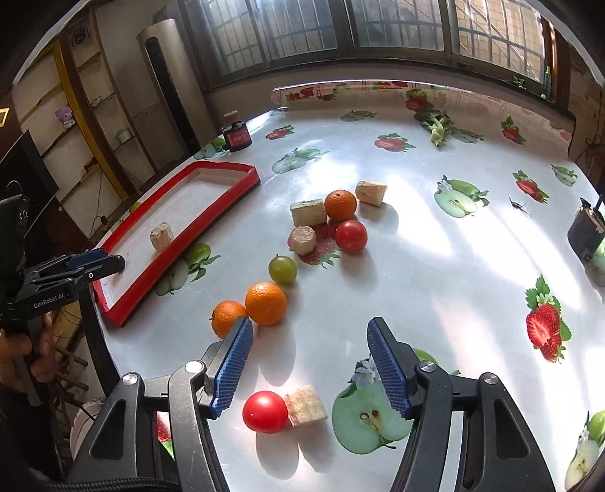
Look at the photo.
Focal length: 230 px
> xyz of the beige chunk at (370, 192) relative to the camera, in m, axes x right, y down, z forward.
(0.070, -0.077, 0.249)
